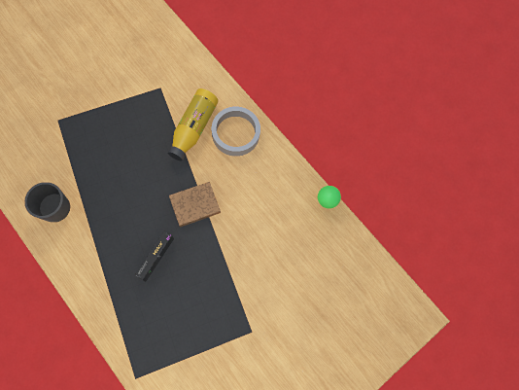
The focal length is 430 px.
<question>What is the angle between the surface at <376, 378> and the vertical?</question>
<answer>90 deg</answer>
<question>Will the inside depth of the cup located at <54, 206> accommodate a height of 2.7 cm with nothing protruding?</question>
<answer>yep</answer>
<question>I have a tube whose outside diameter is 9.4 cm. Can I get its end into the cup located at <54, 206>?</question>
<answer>nope</answer>
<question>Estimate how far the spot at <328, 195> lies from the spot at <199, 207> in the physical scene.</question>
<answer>23.4 cm</answer>
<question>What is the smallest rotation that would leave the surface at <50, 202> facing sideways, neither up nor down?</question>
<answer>89 deg</answer>
